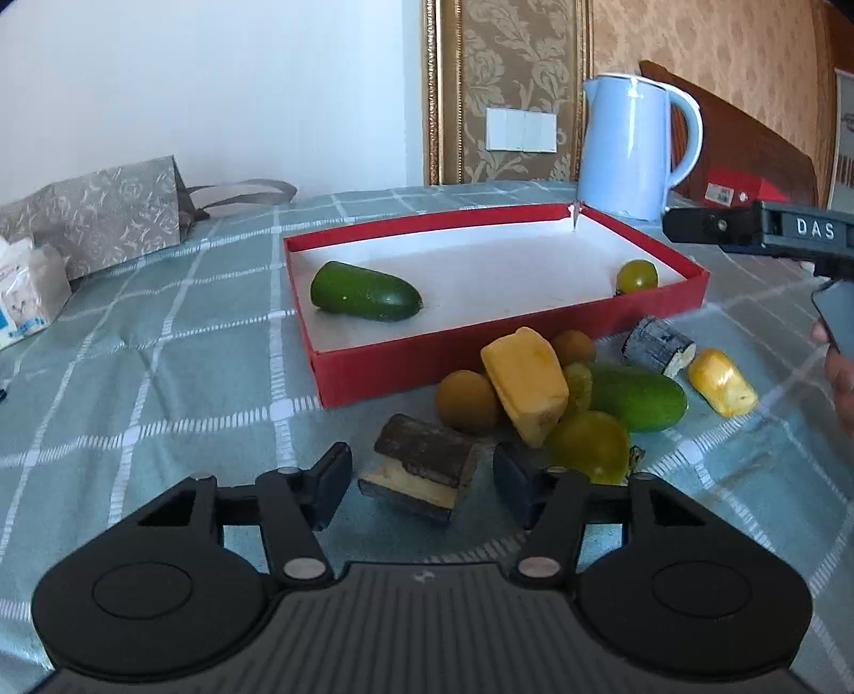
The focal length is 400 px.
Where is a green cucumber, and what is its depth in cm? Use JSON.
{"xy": [365, 291], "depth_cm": 24.2}
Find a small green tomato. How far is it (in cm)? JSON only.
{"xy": [636, 275], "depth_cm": 27.0}
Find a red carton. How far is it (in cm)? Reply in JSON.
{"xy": [731, 189], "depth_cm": 57.8}
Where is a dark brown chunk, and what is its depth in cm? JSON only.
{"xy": [421, 464], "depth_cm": 12.9}
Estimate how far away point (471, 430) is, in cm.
17.4
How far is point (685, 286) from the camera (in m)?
0.250
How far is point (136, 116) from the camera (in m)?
0.504
